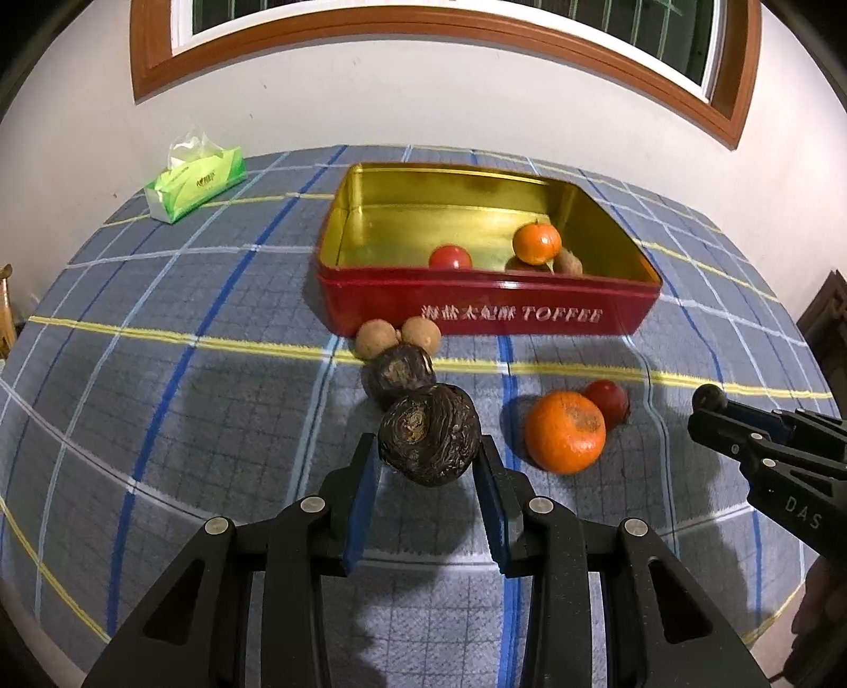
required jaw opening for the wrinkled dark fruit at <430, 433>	35 mm.
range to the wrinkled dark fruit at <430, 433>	110 mm.
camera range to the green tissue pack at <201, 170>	292 mm.
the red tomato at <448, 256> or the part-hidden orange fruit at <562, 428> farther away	The red tomato.
